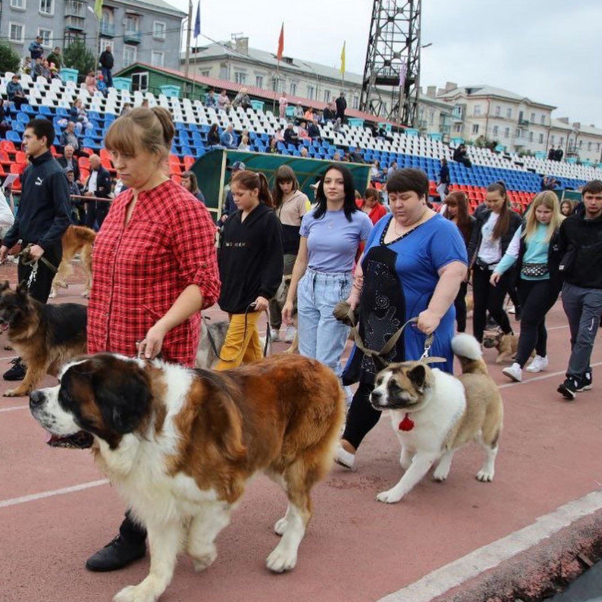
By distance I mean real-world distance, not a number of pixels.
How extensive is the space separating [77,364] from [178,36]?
3244 inches

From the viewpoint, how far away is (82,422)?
9.34 ft

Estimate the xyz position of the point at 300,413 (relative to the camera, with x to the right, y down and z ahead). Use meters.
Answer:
(0.00, 0.58, 3.62)

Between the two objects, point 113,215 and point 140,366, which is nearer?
point 140,366

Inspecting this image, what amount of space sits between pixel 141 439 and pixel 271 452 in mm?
795

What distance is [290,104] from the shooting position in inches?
1839

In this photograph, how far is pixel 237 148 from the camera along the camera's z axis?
2503 cm

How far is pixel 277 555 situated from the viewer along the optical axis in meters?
3.70

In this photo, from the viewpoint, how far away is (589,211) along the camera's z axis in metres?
7.62

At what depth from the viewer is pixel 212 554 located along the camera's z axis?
326 cm

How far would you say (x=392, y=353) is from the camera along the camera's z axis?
480cm

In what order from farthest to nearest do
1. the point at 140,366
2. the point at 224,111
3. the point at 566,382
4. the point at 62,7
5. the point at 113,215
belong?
1. the point at 62,7
2. the point at 224,111
3. the point at 566,382
4. the point at 113,215
5. the point at 140,366

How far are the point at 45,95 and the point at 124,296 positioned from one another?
2220cm

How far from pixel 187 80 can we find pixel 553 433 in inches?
1506

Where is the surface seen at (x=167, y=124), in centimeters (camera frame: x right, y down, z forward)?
(-63, -84, 331)

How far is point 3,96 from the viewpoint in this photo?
22584mm

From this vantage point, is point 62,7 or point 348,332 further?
point 62,7

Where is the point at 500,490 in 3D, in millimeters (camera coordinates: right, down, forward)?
(1465, 1387, 5099)

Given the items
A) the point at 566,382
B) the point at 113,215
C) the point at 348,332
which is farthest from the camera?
the point at 566,382

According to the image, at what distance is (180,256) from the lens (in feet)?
11.0

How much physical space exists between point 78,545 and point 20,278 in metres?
4.25

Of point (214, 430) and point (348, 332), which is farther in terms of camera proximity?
point (348, 332)

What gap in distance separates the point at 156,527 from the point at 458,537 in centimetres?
204
